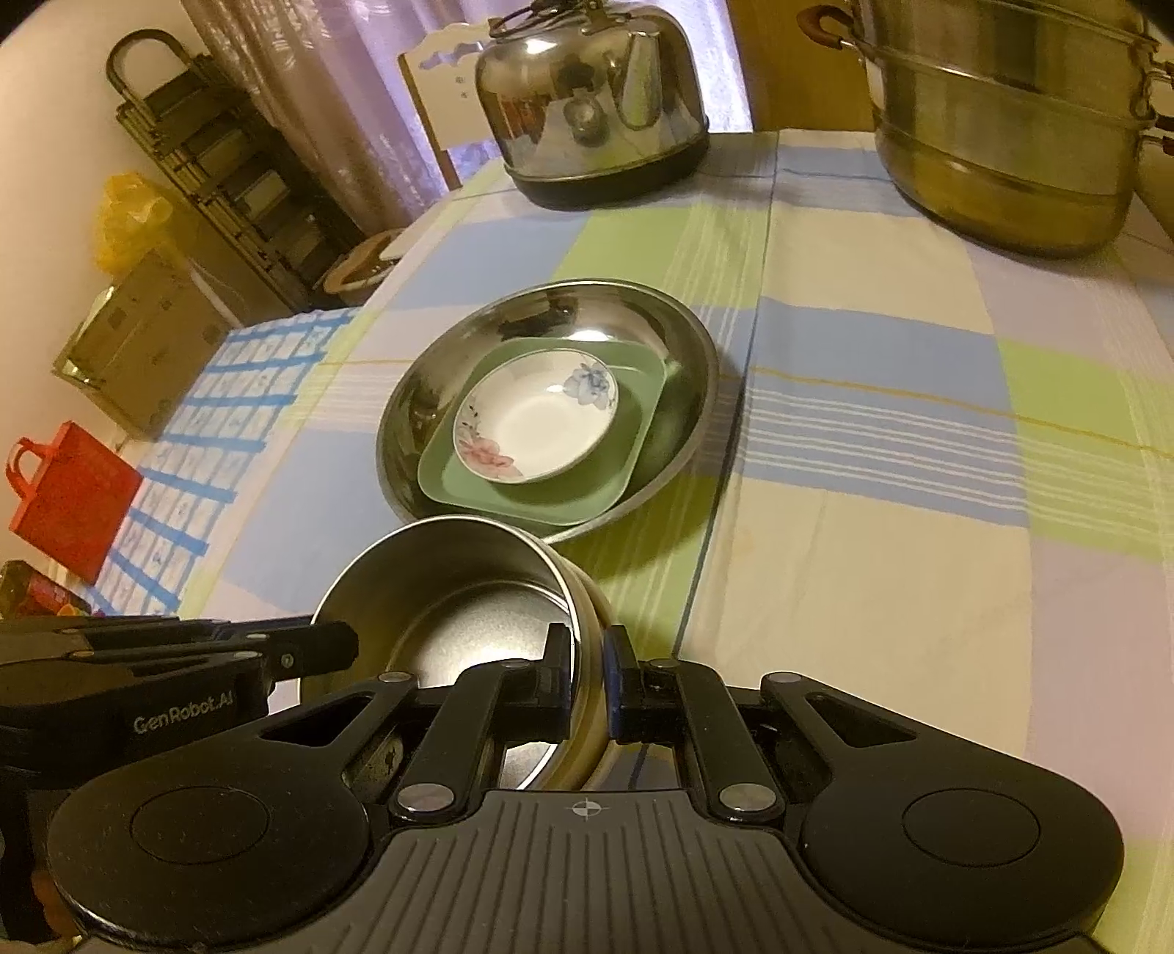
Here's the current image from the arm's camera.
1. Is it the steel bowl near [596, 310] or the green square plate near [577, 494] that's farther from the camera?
The steel bowl.
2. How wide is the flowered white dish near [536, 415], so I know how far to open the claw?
Approximately 10.4 cm.
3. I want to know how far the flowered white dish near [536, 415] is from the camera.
Approximately 34.4 cm.
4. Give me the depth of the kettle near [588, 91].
Approximately 38.7 cm.
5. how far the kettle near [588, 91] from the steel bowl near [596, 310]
Approximately 24.1 cm.
